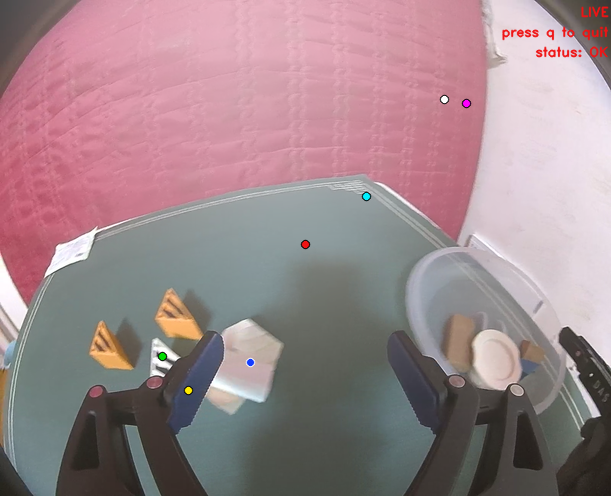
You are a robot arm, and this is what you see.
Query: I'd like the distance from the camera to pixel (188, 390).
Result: Somewhere near 7.0 centimeters.
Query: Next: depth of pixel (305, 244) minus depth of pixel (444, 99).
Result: Roughly -13.1 centimeters.
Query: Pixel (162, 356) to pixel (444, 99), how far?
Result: About 79.6 centimeters.
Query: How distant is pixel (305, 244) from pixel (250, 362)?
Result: About 19.0 centimeters, straight-line.
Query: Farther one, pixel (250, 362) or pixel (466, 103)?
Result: That's pixel (466, 103).
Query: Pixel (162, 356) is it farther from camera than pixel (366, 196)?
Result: no
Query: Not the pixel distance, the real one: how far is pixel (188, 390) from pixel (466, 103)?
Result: Around 86.7 centimeters.
